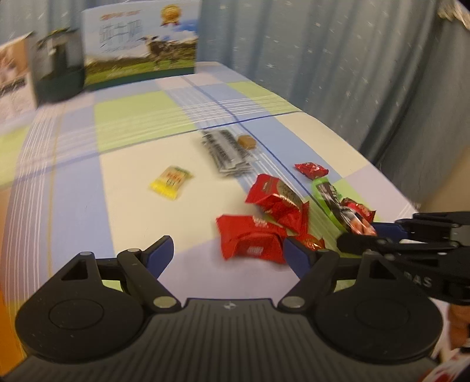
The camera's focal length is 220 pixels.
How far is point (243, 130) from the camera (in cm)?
33.3
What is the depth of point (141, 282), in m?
0.068
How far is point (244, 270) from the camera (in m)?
0.176
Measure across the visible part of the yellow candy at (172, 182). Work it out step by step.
True size ~ 2.7 cm
Edge pixels: (161, 173), (180, 188)
Apparent size = sqrt((180 - 161)**2 + (188 - 173)**2) = 24 px
